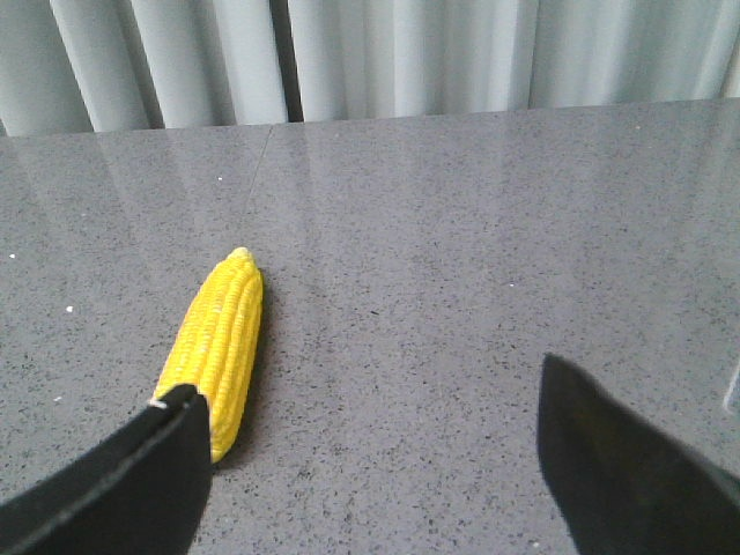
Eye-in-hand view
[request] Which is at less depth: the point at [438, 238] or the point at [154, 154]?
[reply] Closer: the point at [438, 238]
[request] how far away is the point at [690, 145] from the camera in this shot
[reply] I'd estimate 0.592 meters.
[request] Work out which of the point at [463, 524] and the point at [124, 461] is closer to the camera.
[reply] The nearer one is the point at [124, 461].
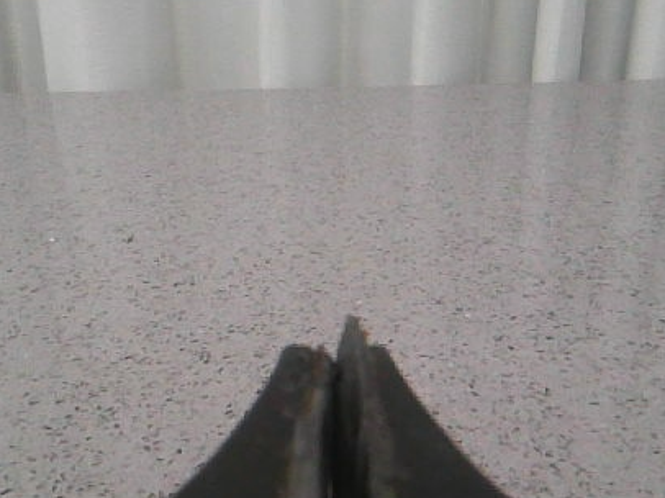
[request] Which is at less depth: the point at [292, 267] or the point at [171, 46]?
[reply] Closer: the point at [292, 267]
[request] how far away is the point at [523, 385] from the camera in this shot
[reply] I'd estimate 0.275 meters.
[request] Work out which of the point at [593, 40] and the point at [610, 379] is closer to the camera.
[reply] The nearer one is the point at [610, 379].
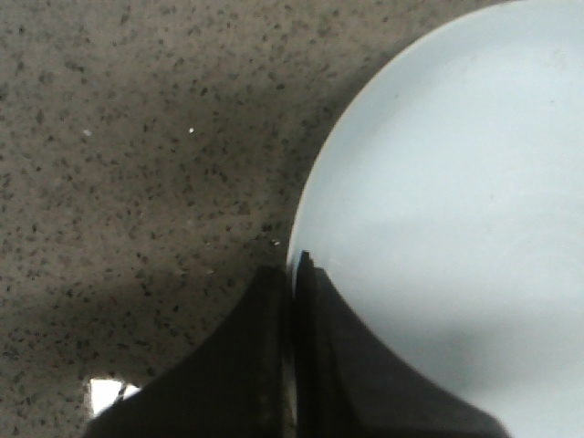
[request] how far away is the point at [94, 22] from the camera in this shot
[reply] I'd estimate 0.148 meters.
